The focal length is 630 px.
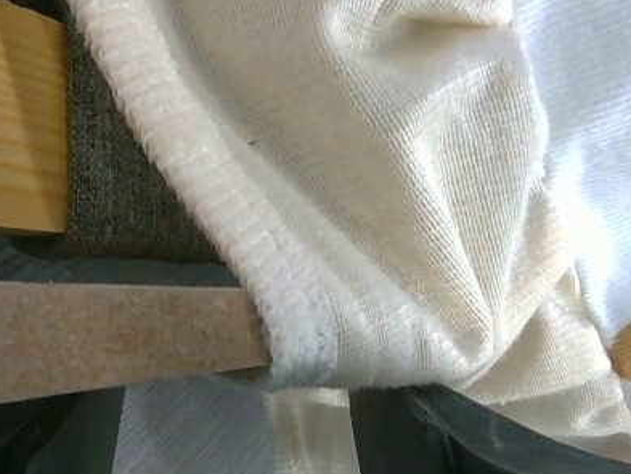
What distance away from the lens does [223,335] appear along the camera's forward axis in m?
0.079

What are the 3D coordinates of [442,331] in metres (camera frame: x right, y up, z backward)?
(0.021, -0.016, -0.107)

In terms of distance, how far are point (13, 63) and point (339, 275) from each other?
0.176 ft

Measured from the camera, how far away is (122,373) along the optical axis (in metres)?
0.067

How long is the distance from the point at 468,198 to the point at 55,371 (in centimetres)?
8.1

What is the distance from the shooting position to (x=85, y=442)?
0.109 metres

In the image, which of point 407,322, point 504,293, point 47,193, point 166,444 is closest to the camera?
point 47,193

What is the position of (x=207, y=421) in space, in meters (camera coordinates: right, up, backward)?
(-0.042, -0.072, -0.240)

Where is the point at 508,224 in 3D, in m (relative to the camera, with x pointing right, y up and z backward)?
(0.036, 0.002, -0.123)

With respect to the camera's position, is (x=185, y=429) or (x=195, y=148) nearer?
(x=195, y=148)

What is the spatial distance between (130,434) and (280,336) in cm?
14.2

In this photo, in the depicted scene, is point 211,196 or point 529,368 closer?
point 211,196

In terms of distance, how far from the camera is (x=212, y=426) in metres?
0.242

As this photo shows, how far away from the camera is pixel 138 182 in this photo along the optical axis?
91 mm

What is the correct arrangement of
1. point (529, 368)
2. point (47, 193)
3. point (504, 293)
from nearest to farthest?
1. point (47, 193)
2. point (504, 293)
3. point (529, 368)

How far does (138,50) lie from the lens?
0.276 feet

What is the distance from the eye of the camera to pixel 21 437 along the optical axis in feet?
0.262

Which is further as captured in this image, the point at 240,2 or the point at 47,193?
the point at 240,2

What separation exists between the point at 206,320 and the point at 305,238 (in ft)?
0.076

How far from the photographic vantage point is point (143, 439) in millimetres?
209

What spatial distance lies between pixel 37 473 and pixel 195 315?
33 millimetres

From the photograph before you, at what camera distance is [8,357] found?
2.29 inches

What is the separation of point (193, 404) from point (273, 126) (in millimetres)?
159
